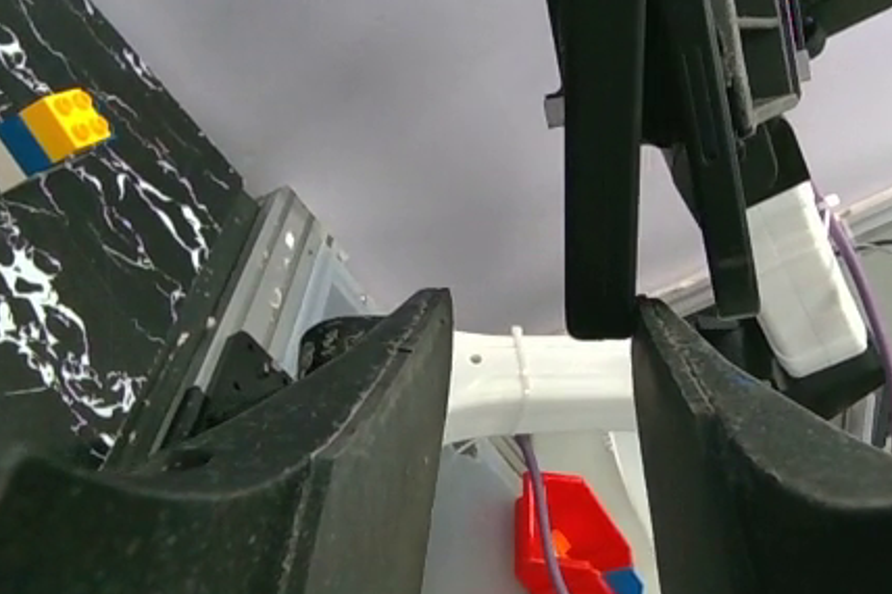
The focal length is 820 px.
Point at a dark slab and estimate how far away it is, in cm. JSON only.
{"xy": [44, 292], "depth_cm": 45.3}
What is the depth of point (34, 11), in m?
0.55
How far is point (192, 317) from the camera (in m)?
0.56
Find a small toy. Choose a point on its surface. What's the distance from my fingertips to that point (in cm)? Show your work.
Where the fingertips would meet: at (539, 310), depth ≈ 14.9 cm
Small toy: at (61, 126), depth ≈ 44.0 cm
Forward = object depth − fingertip depth = 44.0 − 14.9 = 29.1 cm
Right of the fingertips ≈ -26.4 cm
Down from the fingertips ≈ -6.4 cm
Distance = √(forward² + right² + down²) = √(29.1² + (-26.4)² + (-6.4)²) = 39.8 cm
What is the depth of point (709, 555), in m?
0.07
